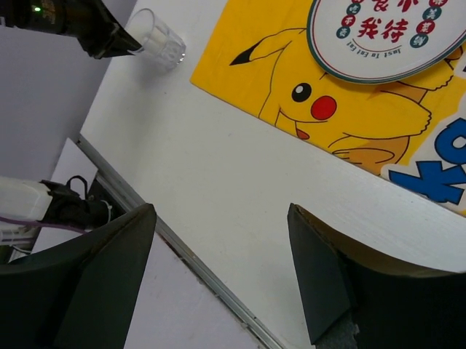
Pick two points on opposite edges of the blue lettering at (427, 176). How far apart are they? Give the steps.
Real size ≈ 3.7 cm
Endpoints: (423, 194), (431, 161)
Size in pixels = √((431 − 423)² + (194 − 161)²) = 34 px
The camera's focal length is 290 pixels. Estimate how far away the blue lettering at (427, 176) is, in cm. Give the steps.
Depth = focal length × real size / size in pixels = 290 × 3.7 / 34 = 31.6 cm
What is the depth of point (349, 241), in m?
0.095
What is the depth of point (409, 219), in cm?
32.1
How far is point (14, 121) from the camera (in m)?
0.682
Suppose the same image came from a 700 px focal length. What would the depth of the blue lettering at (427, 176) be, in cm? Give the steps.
Depth = focal length × real size / size in pixels = 700 × 3.7 / 34 = 76.2 cm
